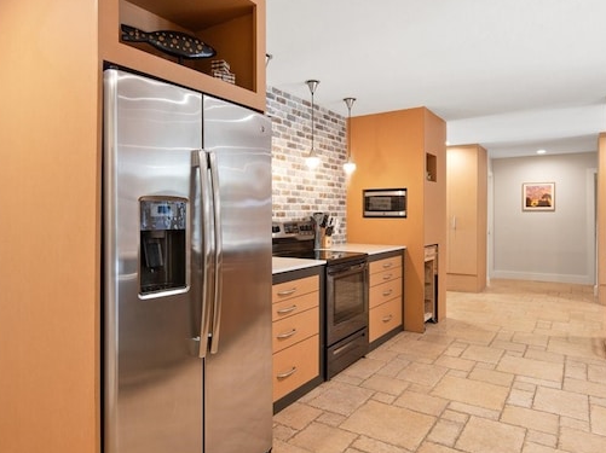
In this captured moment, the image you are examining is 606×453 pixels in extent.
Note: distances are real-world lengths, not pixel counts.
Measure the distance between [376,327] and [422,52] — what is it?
2370mm

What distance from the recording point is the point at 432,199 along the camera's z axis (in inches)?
197

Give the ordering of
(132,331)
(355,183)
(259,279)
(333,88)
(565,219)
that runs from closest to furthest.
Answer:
(132,331) < (259,279) < (333,88) < (355,183) < (565,219)

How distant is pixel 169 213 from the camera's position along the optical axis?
1685 mm

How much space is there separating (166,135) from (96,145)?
0.84 feet

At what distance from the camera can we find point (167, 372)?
164cm

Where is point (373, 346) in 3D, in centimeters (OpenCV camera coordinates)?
(64, 111, 408)

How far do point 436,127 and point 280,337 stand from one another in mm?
3432

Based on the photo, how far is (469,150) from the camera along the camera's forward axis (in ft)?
23.6

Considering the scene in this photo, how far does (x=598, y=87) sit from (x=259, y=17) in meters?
3.43

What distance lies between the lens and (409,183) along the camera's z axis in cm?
479

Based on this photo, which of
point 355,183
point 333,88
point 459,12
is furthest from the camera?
point 355,183

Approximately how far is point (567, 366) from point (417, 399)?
1.55 meters

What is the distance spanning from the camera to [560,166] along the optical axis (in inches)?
328

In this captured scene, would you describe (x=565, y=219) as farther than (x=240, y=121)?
Yes

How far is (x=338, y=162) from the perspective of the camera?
16.4ft

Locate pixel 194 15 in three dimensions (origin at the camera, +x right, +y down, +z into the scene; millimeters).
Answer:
(-553, -1069, 2287)

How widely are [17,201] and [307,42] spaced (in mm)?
2103

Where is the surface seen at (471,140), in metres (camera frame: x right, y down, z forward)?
(2.56, -1.30, 6.93)

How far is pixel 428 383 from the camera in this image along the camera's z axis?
327 cm

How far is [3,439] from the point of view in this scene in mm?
1821

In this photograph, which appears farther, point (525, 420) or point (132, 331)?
point (525, 420)

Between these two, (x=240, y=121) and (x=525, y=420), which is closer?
(x=240, y=121)
